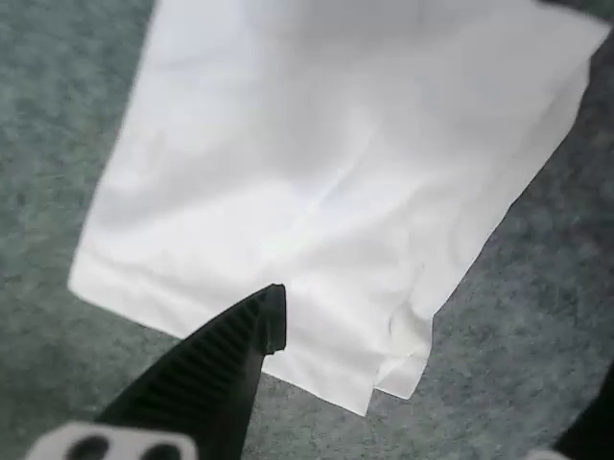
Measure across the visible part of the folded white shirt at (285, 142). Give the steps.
Real span ≈ 16.4 cm
Opposite edges: (135, 84), (498, 224)
Apparent span = √((498 − 135)² + (224 − 84)²) = 389 px
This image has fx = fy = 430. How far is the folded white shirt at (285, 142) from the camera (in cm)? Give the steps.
Depth = focal length × real span ÷ apparent span = 430 × 16.4 ÷ 389 = 18.1 cm
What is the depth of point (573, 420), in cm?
20.6
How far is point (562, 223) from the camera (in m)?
0.178
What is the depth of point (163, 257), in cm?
20.9
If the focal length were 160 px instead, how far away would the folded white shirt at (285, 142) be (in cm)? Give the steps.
Depth = focal length × real span ÷ apparent span = 160 × 16.4 ÷ 389 = 6.7 cm
